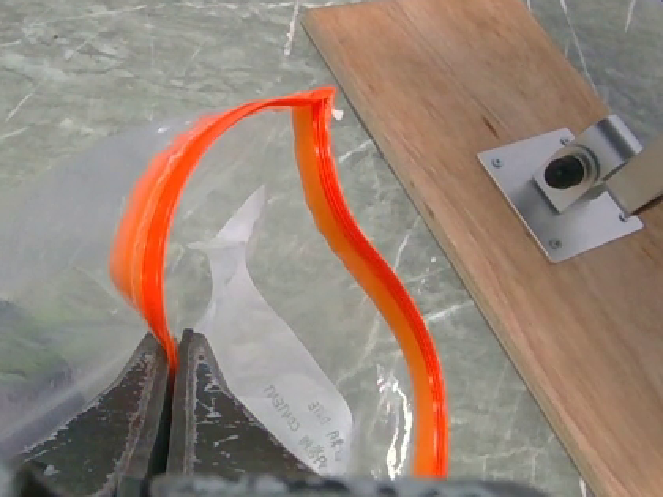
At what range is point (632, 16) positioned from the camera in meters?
0.740

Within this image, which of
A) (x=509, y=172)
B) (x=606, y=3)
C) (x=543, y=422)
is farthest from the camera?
(x=606, y=3)

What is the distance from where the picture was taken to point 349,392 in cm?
42.6

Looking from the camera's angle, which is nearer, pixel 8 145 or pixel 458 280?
pixel 8 145

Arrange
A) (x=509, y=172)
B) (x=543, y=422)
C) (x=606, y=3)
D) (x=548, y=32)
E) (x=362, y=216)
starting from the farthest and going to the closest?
(x=606, y=3)
(x=548, y=32)
(x=509, y=172)
(x=362, y=216)
(x=543, y=422)

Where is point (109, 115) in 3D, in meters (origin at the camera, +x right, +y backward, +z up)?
(-0.156, -0.464, 0.094)

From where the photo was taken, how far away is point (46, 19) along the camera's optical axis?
0.487 meters

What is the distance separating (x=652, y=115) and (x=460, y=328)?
322 mm

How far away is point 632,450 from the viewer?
1.518 ft

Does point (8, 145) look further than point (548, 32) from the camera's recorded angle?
No

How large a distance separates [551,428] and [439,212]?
16.1 centimetres

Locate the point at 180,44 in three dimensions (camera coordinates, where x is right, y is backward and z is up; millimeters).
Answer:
(-117, -519, 158)

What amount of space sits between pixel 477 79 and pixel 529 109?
1.91 inches

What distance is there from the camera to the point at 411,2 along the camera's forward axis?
2.025 feet

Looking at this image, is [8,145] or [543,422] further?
[543,422]

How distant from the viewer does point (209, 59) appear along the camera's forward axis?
0.522 m

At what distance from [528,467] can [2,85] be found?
1.403ft

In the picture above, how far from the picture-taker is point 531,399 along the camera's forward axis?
470 mm

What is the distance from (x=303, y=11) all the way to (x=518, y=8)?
208 mm

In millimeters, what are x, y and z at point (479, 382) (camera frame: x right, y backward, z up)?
(93, -463, -87)

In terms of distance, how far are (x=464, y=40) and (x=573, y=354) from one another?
285mm

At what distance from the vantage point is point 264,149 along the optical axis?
1.614 feet

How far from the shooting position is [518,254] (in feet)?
1.683
